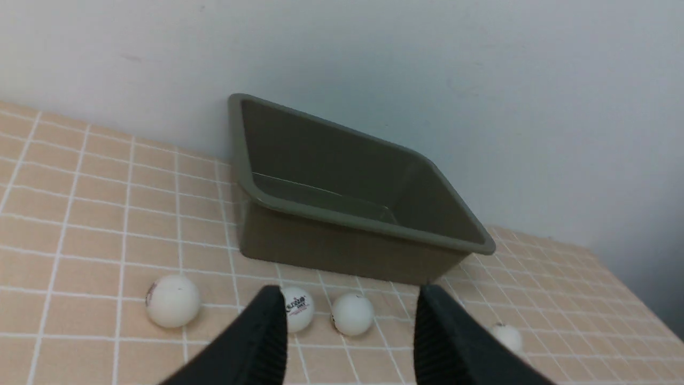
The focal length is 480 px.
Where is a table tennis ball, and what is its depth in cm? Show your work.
Position in the image: (172, 298)
Opposite edges: (166, 276), (179, 326)
Span in pixels = √((179 - 166)² + (326 - 276)²) = 52 px
Actual span ≈ 3.9 cm
Depth = focal length × actual span / span in pixels = 480 × 3.9 / 52 = 36.0 cm
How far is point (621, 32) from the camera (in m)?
0.667
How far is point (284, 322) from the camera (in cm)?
10.6
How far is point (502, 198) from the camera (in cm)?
80.7
